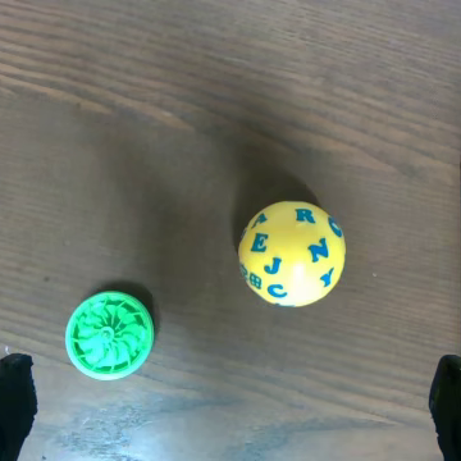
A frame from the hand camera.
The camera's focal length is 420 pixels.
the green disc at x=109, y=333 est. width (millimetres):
52
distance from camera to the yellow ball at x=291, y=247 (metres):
0.23
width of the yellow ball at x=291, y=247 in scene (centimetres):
6
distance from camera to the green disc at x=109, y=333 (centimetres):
25
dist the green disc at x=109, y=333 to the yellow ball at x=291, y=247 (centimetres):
12
